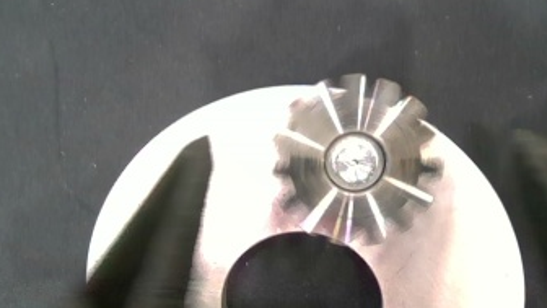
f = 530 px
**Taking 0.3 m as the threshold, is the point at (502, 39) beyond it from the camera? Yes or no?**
no

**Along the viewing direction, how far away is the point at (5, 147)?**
0.175 m

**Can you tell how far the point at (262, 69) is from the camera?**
0.160 m

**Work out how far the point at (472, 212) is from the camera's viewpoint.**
0.150 m

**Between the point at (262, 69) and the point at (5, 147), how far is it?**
0.086 m

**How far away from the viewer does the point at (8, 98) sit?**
0.172 m

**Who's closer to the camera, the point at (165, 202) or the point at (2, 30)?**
the point at (165, 202)

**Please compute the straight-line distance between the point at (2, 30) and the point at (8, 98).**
0.021 m

